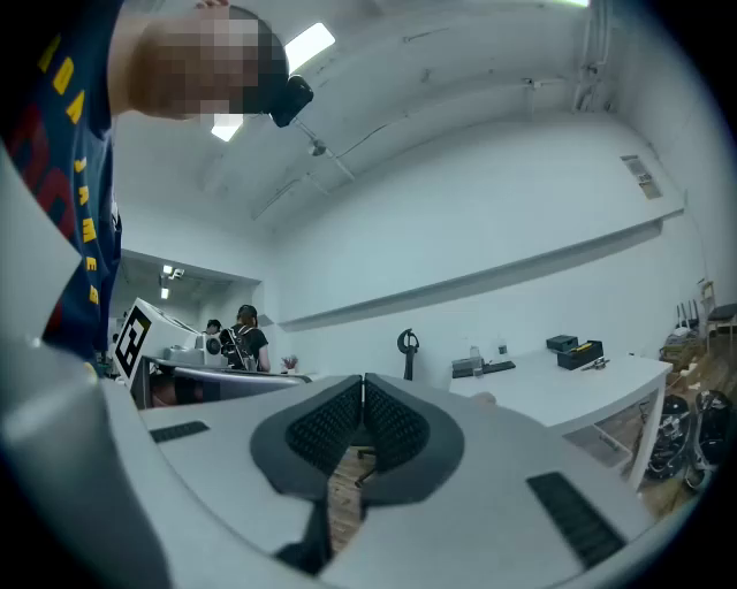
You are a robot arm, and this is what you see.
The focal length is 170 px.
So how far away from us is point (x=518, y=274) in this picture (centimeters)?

around 117 centimetres

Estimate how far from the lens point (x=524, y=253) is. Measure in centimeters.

around 104 centimetres

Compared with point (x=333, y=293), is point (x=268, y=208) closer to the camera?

no

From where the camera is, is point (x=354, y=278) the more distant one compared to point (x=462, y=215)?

yes

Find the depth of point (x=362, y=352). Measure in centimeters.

around 174 centimetres

